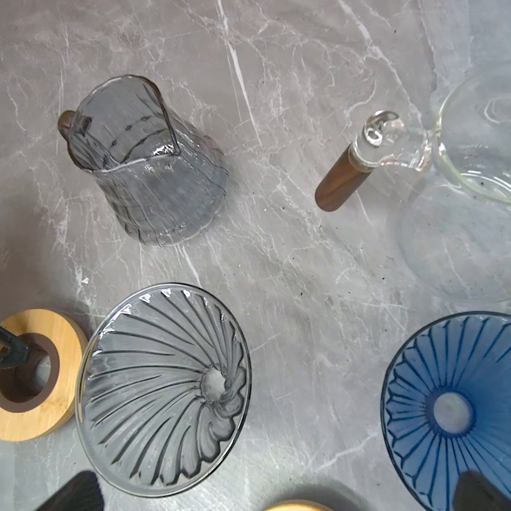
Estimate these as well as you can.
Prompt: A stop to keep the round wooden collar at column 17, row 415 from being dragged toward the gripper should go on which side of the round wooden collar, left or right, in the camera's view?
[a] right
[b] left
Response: a

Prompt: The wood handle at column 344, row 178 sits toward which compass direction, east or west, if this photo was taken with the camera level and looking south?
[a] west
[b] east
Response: a

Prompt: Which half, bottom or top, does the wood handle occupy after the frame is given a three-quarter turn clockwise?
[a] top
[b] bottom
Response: a

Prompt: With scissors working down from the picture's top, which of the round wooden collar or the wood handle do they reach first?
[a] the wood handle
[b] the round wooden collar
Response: a

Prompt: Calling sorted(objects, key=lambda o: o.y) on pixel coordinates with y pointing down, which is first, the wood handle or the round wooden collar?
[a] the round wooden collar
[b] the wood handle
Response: b

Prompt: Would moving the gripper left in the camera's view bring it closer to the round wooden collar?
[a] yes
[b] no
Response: a

